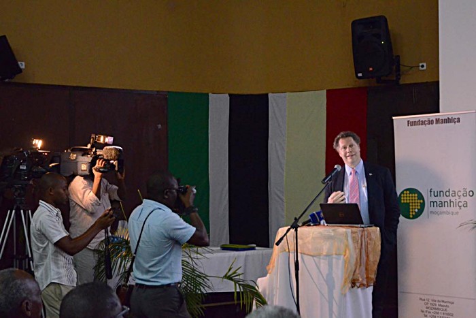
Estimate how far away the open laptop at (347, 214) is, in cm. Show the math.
Opposite edges: (320, 204), (369, 225)
Real size ≈ 39.1 cm
Apparent size = √((369 − 320)² + (225 − 204)²) = 53 px
Focal length ≈ 700 px
Distance = focal length × real size / apparent size = 700 × 39.1 / 53 = 516.4 cm
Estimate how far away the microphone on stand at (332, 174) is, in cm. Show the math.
Opposite edges: (340, 165), (322, 183)
Real size ≈ 18.8 cm
Apparent size = √((340 − 322)² + (183 − 165)²) = 25 px
Distance = focal length × real size / apparent size = 700 × 18.8 / 25 = 526.4 cm
